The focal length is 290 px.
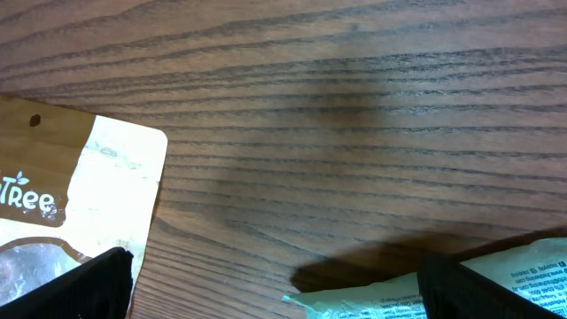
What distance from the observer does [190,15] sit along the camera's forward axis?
142mm

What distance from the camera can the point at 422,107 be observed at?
122mm

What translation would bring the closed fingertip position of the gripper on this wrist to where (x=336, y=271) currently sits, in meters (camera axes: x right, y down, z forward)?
(0.027, 0.021, 0.047)

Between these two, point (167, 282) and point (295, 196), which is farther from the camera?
point (167, 282)

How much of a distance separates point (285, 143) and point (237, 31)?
0.192ft

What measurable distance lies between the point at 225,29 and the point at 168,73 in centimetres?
3.8

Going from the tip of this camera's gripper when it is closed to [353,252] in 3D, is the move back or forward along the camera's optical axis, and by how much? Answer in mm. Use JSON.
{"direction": "forward", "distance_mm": 44}

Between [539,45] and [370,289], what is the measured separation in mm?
118

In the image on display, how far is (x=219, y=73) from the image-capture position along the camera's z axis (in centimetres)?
14.2

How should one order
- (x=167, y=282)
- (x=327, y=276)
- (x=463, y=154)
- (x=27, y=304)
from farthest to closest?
(x=167, y=282), (x=327, y=276), (x=463, y=154), (x=27, y=304)

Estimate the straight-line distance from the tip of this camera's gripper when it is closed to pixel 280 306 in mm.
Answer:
73

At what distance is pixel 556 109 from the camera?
11.1 cm

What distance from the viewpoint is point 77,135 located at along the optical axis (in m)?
0.157

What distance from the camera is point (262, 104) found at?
139 millimetres

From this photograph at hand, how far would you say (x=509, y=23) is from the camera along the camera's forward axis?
11.0 cm

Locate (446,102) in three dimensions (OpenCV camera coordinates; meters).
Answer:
(0.069, -0.023, 0.119)

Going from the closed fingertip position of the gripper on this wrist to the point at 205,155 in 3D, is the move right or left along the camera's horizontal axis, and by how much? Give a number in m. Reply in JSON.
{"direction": "left", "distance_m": 0.039}

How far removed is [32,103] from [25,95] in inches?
0.69

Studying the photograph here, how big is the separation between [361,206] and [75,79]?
0.173 meters

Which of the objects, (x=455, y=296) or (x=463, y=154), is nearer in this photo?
(x=455, y=296)

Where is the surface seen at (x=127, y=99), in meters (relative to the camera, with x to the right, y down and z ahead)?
(-0.085, -0.032, 0.157)

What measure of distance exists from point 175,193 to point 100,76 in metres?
0.078

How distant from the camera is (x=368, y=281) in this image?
0.455 feet

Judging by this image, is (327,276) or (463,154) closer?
(463,154)

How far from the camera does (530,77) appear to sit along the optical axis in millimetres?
111

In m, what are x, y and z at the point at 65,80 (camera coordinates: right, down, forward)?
(-0.126, -0.045, 0.166)

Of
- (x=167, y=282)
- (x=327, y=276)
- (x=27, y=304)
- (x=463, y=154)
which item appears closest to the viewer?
(x=27, y=304)
